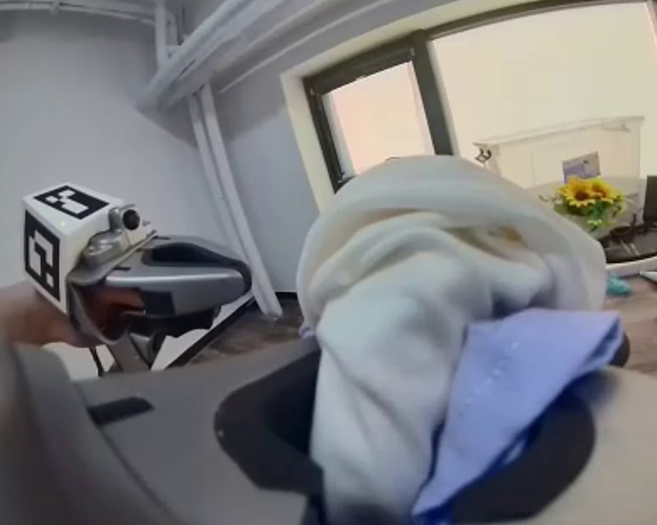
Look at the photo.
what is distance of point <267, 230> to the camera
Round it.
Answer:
217 centimetres
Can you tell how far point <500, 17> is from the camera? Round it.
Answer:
81 centimetres
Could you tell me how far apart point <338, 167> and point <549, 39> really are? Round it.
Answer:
174 centimetres
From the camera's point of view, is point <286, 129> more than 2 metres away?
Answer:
no
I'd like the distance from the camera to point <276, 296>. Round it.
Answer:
251 centimetres
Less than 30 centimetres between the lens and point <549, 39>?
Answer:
no
